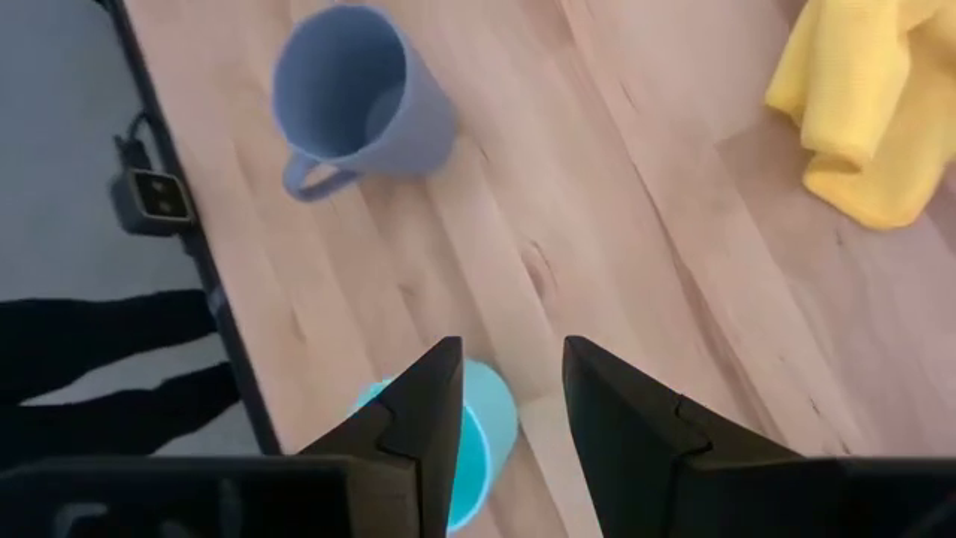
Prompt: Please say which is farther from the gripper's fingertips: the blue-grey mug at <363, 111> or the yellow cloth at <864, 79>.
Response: the blue-grey mug

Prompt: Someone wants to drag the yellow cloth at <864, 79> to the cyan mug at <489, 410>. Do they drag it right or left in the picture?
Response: left

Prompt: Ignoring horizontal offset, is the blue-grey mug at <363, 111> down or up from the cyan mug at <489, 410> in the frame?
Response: up

